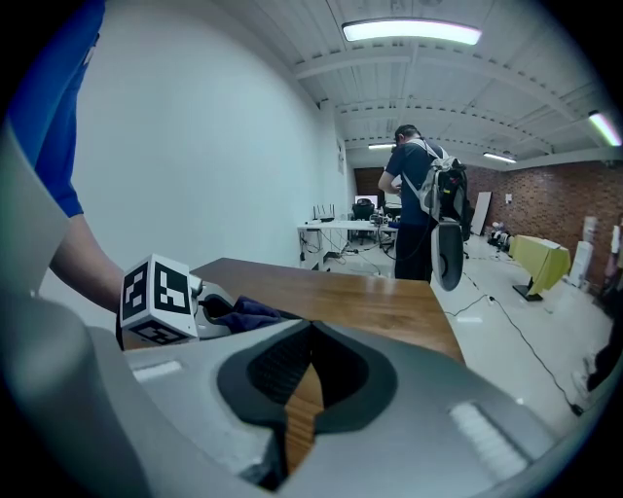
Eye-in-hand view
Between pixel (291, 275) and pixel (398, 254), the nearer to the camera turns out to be pixel (291, 275).
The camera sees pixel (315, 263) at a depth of 2.006 m.
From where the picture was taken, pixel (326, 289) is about 0.456 m away.
